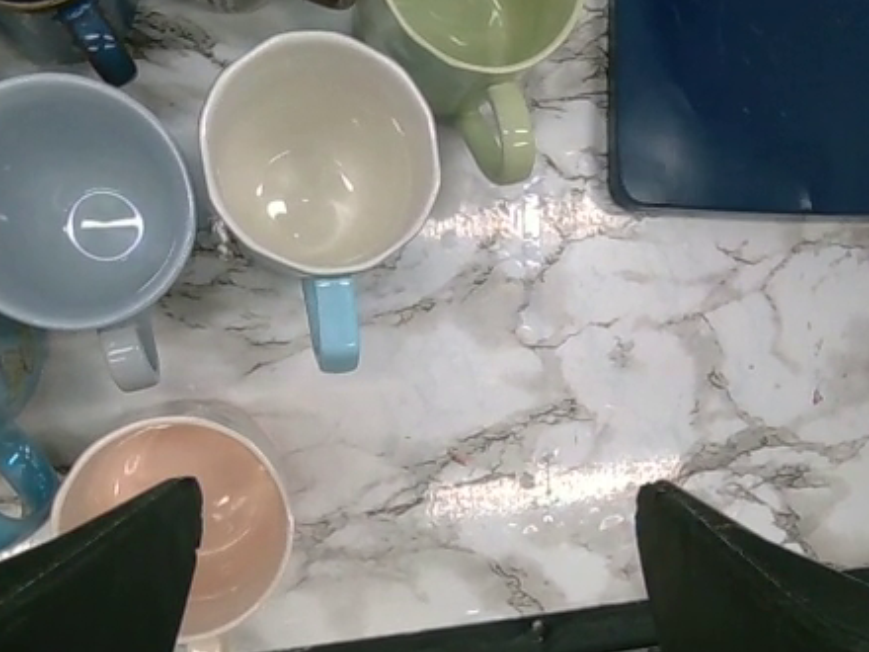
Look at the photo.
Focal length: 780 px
Suppose a robot drags the dark blue tray at (x=785, y=46) a little to the left. Relative to the image, is that toward the centre or away from the centre?
Toward the centre.
If something is placed just left of the grey-teal mug at (x=56, y=192) in the picture, is it on the side of the grey-teal mug at (x=56, y=192) that faces the green mug at (x=469, y=0)?
No.
If the green mug at (x=469, y=0) is tapped gently on its right side as the camera sees it, so it shifts a bit, are the grey-teal mug at (x=56, y=192) and the green mug at (x=469, y=0) closer together or further apart afterwards?
Closer together.
If rows were numbered upward starting from the bottom edge, which of the green mug at (x=469, y=0) or the grey-teal mug at (x=56, y=192) would be in a higher-numbered row?
The green mug.
